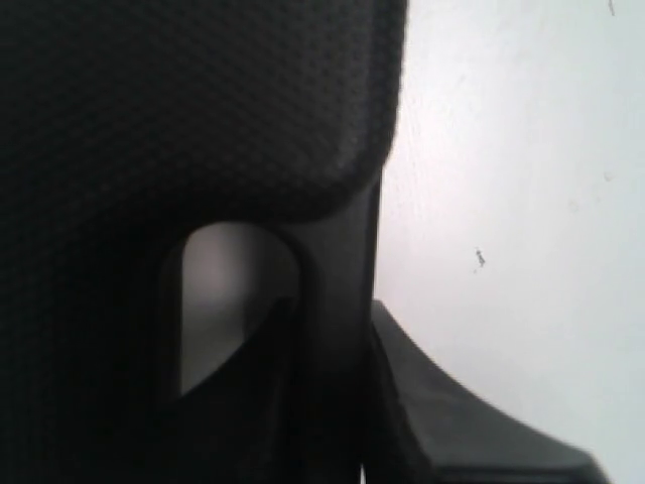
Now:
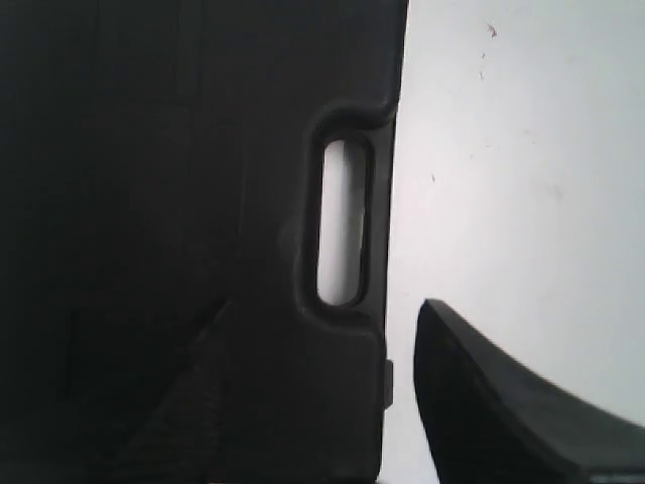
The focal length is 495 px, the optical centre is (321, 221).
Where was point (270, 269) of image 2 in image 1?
out of view
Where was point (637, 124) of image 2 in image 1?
out of view
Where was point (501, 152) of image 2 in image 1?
[632, 190]
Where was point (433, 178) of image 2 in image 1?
[480, 259]
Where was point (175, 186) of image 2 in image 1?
out of view
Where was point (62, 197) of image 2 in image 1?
out of view
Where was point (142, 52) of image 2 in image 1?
out of view
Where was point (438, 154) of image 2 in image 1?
[494, 203]
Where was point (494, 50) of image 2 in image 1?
out of view
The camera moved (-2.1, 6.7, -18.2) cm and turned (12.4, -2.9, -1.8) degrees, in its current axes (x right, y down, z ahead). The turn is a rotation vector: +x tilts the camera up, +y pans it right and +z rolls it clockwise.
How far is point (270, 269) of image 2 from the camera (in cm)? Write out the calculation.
Match in image 1: out of view, so can't triangulate
Depth ≈ 24.3 cm
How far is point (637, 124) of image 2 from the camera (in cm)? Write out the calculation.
Match in image 1: out of view, so can't triangulate
Depth ≈ 32.2 cm
